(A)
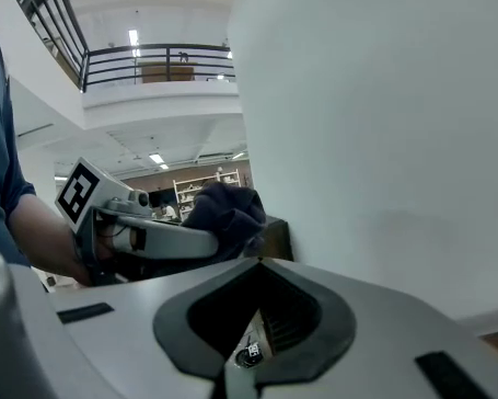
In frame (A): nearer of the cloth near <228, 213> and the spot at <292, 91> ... the cloth near <228, 213>
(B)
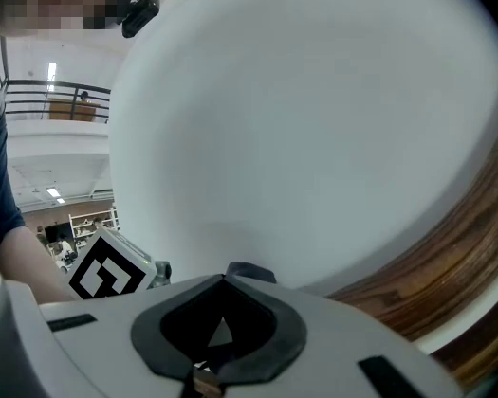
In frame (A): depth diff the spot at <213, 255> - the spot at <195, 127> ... -2539 millimeters
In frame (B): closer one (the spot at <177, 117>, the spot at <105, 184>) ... the spot at <177, 117>
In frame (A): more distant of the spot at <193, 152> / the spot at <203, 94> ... the spot at <193, 152>
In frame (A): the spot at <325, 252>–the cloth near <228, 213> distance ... 286 millimeters
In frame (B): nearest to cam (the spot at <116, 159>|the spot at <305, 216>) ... the spot at <305, 216>
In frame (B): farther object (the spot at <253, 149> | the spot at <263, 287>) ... the spot at <253, 149>
